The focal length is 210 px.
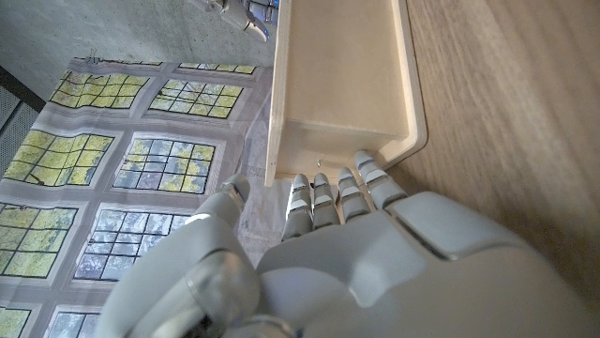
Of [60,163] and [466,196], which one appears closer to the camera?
[466,196]

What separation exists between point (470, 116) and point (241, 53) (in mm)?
1100

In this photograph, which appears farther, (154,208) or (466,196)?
(154,208)

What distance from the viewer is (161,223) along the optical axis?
60.2 cm

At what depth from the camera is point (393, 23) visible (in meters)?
0.175

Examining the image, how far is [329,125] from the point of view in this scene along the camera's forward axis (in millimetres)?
134

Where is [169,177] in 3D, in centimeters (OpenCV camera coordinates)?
(-40.1, 1.0, 66.1)

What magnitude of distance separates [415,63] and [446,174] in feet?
0.282

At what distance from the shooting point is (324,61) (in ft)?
0.482

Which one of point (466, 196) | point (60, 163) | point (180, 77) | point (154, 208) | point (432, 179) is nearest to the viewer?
point (466, 196)

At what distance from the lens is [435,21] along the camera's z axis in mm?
148

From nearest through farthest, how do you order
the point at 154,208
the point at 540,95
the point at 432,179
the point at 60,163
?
1. the point at 540,95
2. the point at 432,179
3. the point at 154,208
4. the point at 60,163

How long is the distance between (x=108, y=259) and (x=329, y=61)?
71.7 cm

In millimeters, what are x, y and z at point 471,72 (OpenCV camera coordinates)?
(100, -53, 119)

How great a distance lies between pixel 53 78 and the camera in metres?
1.169

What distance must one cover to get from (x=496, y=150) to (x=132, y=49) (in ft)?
4.567

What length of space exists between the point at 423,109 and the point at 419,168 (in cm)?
3.9

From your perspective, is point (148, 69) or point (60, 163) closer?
point (60, 163)

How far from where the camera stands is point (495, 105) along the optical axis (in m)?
0.104

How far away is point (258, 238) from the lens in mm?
638

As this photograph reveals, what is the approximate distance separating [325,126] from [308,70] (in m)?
0.038

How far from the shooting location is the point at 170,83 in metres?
0.840

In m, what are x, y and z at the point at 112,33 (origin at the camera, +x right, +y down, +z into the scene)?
(-0.834, -0.592, 0.952)
